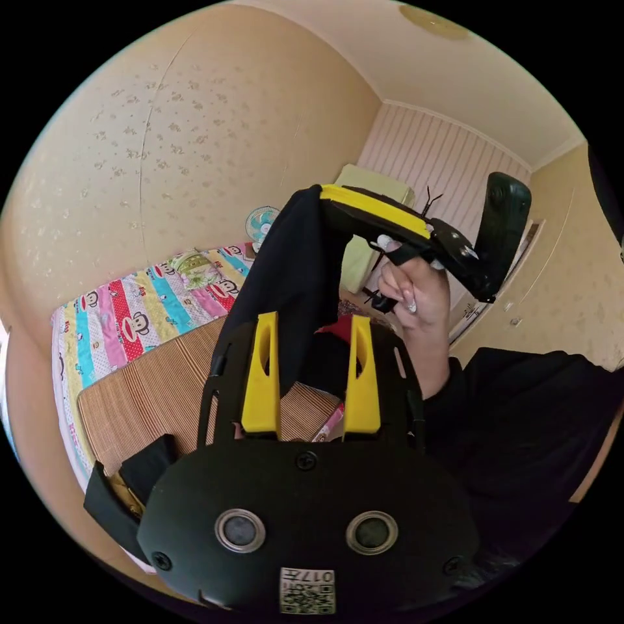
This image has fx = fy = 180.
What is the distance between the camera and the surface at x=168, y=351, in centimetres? 83.6 centimetres
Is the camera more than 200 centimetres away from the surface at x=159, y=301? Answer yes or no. no
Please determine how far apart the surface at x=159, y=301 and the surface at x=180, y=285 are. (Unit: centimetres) 22.9 centimetres
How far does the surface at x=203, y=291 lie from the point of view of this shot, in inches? 50.0 inches
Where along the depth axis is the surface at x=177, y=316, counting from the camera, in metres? 1.037 metres
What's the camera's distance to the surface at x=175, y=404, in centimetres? 67.0 centimetres
